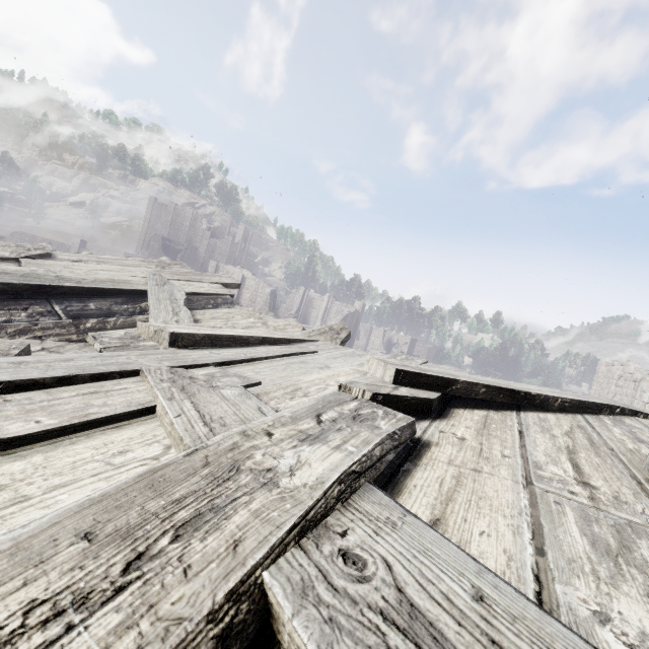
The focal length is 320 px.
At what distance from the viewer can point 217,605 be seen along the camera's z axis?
639mm

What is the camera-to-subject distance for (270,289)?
138ft

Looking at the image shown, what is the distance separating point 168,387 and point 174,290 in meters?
4.17

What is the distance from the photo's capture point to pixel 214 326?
5.04 m

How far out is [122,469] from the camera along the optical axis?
1.25m

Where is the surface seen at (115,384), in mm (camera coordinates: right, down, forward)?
(-1301, 375, 2016)

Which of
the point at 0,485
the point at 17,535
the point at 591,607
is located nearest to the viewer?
the point at 17,535

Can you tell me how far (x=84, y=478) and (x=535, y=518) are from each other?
1.79 meters

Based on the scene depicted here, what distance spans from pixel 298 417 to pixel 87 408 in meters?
1.05

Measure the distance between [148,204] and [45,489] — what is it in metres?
83.3

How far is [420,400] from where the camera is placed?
2.40m

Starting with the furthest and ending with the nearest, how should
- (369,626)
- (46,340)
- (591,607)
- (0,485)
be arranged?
1. (46,340)
2. (0,485)
3. (591,607)
4. (369,626)

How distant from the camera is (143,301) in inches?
204

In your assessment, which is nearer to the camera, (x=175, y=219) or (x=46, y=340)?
(x=46, y=340)

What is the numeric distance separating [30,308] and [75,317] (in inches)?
18.3

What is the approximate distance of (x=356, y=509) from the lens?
41.7 inches

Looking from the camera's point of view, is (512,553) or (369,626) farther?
(512,553)

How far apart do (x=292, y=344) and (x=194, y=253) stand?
221ft

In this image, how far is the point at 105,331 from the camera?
13.6 ft

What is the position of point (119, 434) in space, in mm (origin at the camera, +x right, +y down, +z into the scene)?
(-949, 508, 1499)

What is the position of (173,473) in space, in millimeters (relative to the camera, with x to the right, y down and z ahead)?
(-488, 482, 1052)

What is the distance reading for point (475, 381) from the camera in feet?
9.59

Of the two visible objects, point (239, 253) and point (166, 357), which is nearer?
point (166, 357)
